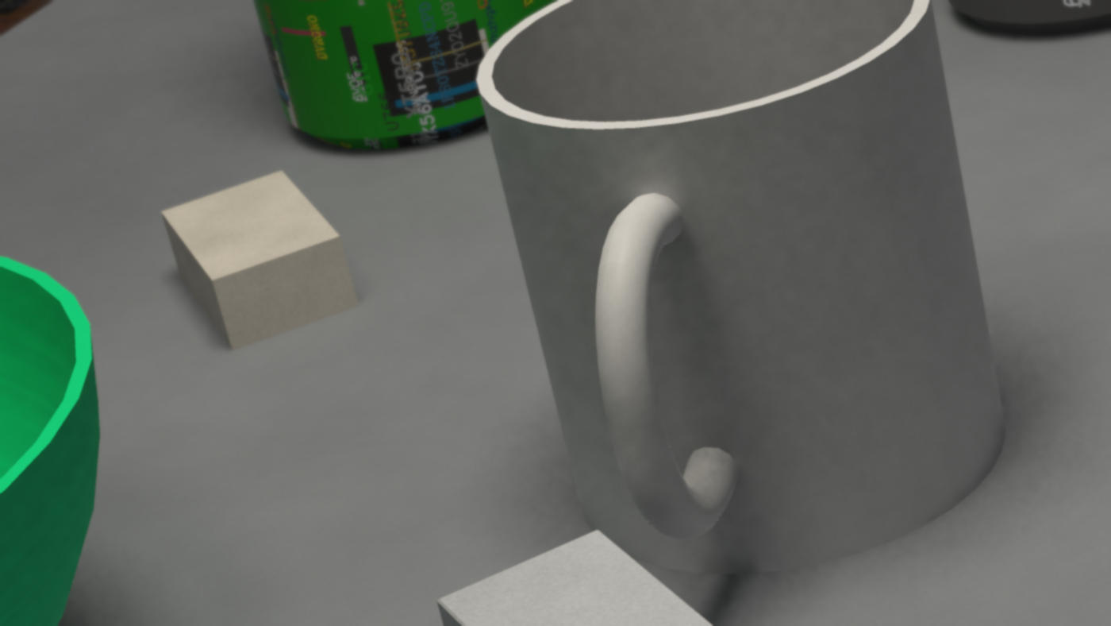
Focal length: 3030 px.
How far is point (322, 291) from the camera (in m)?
0.73
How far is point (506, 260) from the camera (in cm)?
74.5
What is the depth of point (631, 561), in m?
0.53
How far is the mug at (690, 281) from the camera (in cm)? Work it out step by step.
True span ~ 8.6 cm
Endpoints: (533, 309), (971, 233)
Apparent span = sqrt((971 - 533)**2 + (309 - 233)**2) = 445 px
Depth = focal length * true span / apparent span = 3030 * 8.6 / 445 = 58.6 cm
